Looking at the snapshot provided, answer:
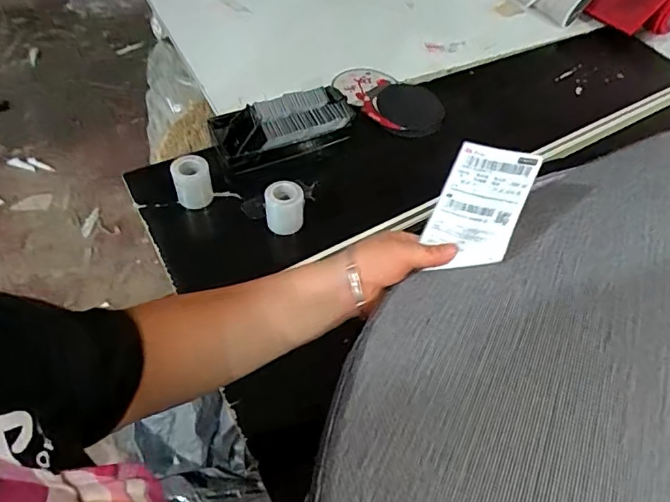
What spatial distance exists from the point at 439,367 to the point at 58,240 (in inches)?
61.77

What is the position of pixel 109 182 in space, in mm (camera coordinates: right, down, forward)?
(-816, -250, 1834)

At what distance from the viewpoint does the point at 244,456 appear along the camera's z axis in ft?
3.99

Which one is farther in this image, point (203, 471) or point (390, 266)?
point (203, 471)

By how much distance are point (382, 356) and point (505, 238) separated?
0.510 ft

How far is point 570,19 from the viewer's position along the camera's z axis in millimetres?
1179

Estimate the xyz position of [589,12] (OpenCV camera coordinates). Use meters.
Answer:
(0.638, -0.599, 1.220)

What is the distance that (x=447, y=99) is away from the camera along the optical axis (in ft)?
3.31

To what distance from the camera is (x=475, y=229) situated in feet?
1.43

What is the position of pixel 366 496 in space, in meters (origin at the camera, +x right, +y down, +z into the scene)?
(0.018, 0.136, 0.274)

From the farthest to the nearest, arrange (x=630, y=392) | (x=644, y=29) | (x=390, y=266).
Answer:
(x=644, y=29) → (x=390, y=266) → (x=630, y=392)

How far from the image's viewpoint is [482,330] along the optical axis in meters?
0.36

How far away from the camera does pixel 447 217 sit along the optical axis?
449 millimetres

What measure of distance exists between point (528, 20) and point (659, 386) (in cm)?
112.9

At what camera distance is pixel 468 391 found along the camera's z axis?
1.046 ft

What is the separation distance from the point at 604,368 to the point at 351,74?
834 millimetres

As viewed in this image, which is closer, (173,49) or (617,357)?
(617,357)

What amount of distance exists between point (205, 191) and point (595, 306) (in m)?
0.57

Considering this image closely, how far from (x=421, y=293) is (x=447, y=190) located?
0.347 feet

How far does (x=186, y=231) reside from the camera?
795mm

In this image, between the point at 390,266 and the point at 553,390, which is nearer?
the point at 553,390

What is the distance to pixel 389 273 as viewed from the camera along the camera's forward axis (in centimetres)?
43.0

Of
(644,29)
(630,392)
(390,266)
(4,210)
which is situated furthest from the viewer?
(4,210)
